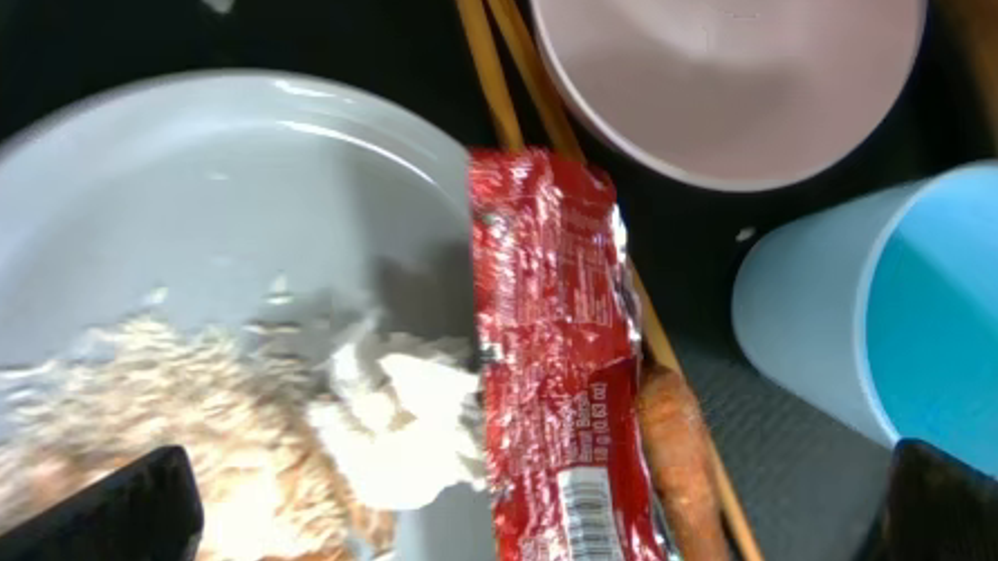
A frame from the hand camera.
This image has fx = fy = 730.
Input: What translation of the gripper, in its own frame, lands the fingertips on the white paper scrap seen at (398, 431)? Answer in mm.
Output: Move 42 mm left, 72 mm down and 90 mm forward.
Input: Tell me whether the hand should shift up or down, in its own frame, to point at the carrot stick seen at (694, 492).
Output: In the gripper's own frame, pointing straight at the carrot stick seen at (694, 492) requires the gripper to move down.
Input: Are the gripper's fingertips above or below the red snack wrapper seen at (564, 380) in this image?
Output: The gripper's fingertips appear below the red snack wrapper seen at (564, 380) in the image.
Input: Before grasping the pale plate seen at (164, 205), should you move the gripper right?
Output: no
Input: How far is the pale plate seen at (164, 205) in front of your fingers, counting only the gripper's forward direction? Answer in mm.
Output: Around 118 mm to go.
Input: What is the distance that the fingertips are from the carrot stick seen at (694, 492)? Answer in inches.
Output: It's 5.6 in.
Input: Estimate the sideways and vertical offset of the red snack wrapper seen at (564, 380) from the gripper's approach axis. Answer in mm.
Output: In the gripper frame, pointing the fingers straight at the red snack wrapper seen at (564, 380) calls for a shift of 5 mm right and 50 mm down.
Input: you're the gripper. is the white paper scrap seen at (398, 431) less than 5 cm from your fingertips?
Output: no
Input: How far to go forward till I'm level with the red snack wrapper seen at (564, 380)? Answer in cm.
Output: Estimated 8.5 cm.
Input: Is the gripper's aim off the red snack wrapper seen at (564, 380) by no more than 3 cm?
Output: no
